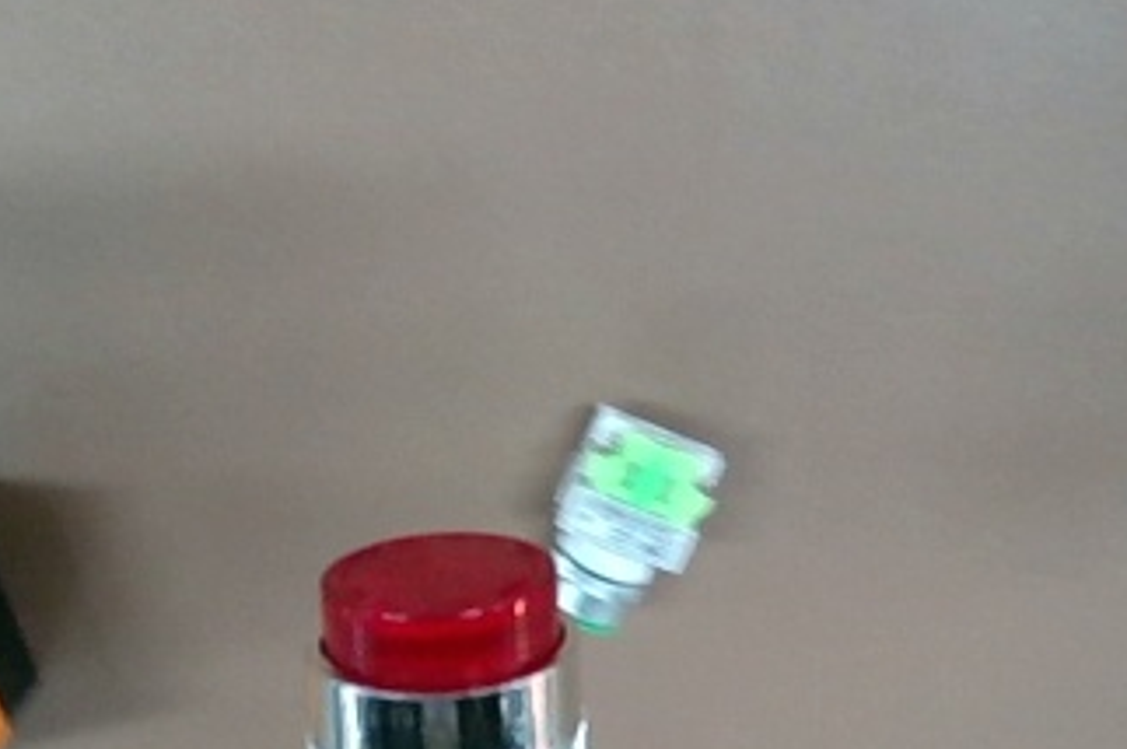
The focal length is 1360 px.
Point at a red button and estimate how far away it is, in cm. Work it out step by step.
Location: (428, 614)
Edges: (323, 612), (558, 612)
Size in pixels = 558 − 323 = 235 px
True size ≈ 2.2 cm
Depth = focal length × true size / size in pixels = 1360 × 2.2 / 235 = 12.7 cm
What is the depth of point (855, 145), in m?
0.388
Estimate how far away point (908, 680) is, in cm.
44.1
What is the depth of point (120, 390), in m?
0.404
